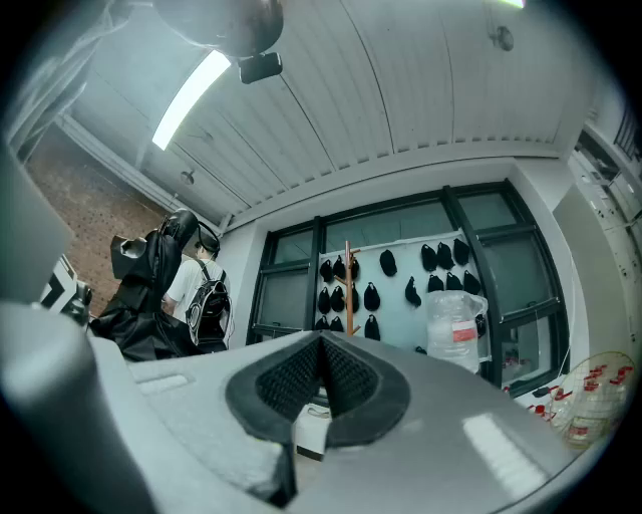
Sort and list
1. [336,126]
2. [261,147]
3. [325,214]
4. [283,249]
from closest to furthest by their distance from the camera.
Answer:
[336,126], [261,147], [325,214], [283,249]

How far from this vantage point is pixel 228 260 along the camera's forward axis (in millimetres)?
2230

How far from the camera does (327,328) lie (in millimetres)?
1408

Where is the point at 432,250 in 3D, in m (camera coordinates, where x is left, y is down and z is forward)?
(-1.061, -0.064, 1.251)

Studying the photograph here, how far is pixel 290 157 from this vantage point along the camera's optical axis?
157.0cm

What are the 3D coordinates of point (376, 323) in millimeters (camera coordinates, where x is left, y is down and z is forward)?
(-495, 590, 1242)

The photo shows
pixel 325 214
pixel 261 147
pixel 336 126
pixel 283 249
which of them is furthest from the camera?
pixel 283 249

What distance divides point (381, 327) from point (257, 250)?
1.915 m

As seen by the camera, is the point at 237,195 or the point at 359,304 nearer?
the point at 359,304

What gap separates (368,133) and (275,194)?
4.810 ft

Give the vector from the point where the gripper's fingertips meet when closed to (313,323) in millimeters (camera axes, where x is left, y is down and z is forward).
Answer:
(68, 625, 1368)

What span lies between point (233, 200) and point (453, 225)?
3039 millimetres

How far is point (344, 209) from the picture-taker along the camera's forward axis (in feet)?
6.291

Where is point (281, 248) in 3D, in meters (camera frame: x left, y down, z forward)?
(0.629, -0.140, 2.372)

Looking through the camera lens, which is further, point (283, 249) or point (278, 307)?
point (283, 249)

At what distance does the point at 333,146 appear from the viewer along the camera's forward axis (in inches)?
56.66

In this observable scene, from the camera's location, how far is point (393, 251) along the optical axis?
147.4cm

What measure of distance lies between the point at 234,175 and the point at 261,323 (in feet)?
6.643

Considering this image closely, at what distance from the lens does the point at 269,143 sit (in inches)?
55.14

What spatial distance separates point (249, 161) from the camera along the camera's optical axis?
5.210 ft

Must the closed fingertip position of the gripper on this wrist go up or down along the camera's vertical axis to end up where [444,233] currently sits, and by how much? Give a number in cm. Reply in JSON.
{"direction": "up", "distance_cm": 29.3}

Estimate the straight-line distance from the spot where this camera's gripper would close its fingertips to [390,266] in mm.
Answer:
1441

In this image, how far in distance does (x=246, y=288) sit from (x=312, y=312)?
100.5cm

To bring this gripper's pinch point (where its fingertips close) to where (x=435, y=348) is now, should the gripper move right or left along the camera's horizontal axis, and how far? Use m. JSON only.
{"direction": "right", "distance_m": 0.576}

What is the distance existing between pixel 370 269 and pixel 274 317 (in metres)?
1.277

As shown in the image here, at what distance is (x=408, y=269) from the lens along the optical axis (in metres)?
1.335

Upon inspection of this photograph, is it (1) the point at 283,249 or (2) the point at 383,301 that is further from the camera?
(1) the point at 283,249
